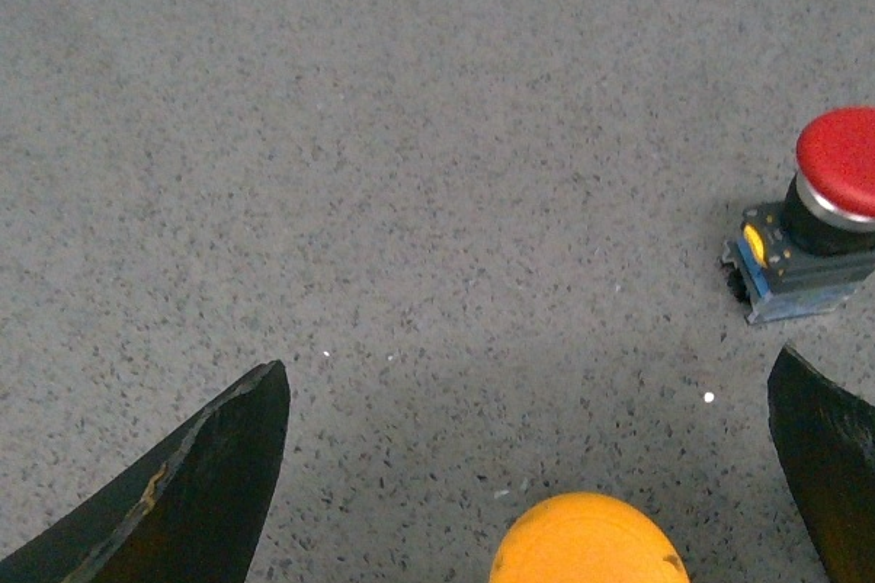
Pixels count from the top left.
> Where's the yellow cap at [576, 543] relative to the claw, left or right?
Right.
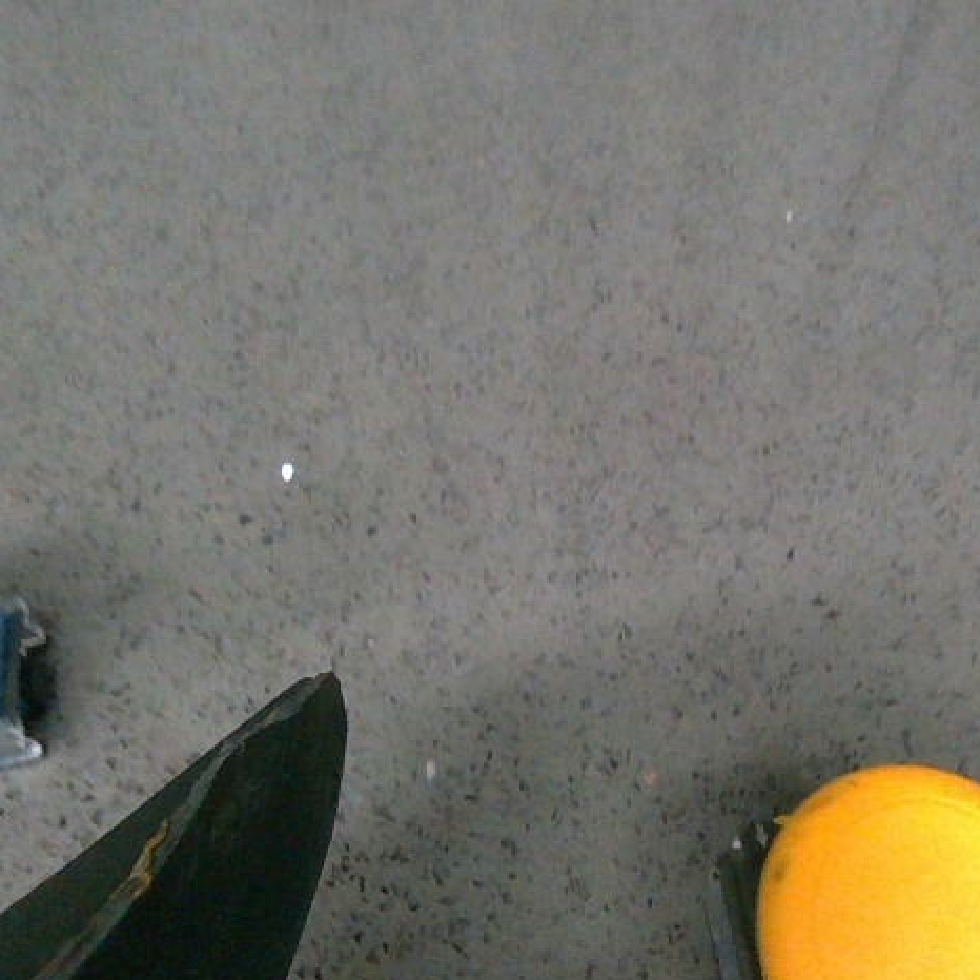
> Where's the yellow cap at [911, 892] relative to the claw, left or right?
Right.
